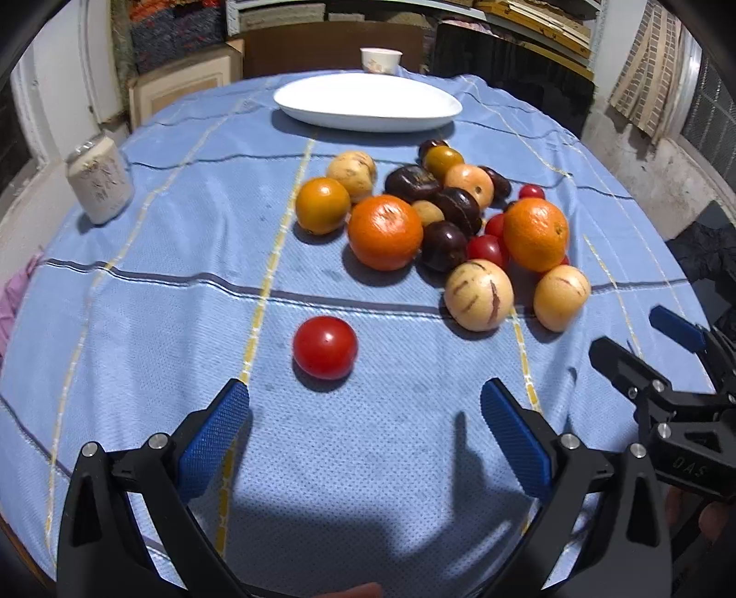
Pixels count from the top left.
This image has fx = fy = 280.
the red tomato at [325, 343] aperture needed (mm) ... 29
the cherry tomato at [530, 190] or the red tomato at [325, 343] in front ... red tomato
